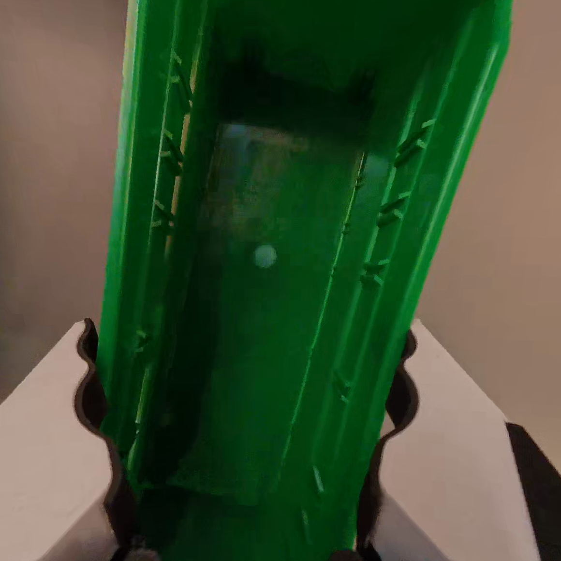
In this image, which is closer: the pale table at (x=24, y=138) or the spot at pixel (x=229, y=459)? The spot at pixel (x=229, y=459).
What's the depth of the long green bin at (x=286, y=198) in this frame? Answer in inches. About 9 inches.
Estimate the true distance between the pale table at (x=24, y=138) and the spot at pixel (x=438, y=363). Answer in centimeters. About 33 centimeters.
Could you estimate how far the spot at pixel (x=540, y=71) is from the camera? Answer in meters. About 0.34 meters.
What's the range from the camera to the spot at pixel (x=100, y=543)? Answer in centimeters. About 6 centimeters.
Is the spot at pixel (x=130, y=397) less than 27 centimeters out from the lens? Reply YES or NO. YES.
